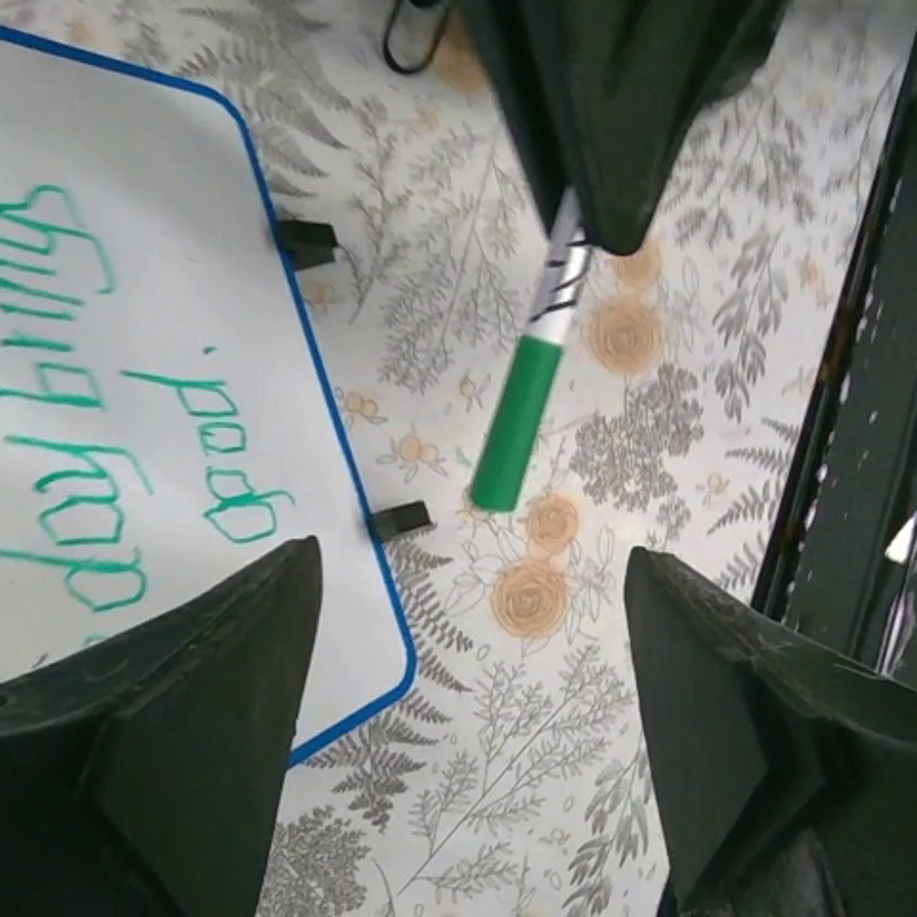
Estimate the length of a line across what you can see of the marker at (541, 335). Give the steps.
Actual size ~ 7.1 cm
Opposite edges: (489, 511), (579, 211)
Size in the image = sqrt((579 - 489)**2 + (511 - 211)**2) = 313 px
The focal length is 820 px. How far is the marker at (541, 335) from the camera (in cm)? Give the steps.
Depth = focal length * actual size / size in the image = 820 * 7.1 / 313 = 18.6 cm
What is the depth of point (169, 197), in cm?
34.8
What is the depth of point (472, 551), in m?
0.422
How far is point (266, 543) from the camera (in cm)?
33.8
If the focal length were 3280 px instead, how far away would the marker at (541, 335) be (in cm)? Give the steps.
Depth = focal length * actual size / size in the image = 3280 * 7.1 / 313 = 74.4 cm
